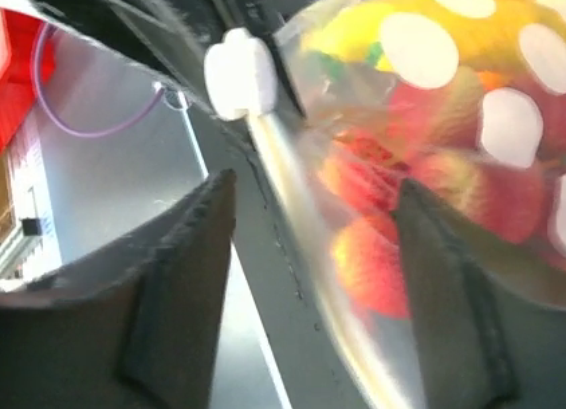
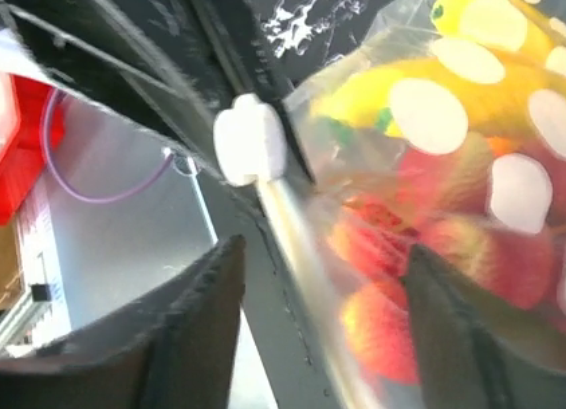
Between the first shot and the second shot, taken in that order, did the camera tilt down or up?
up
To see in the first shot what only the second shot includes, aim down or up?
up
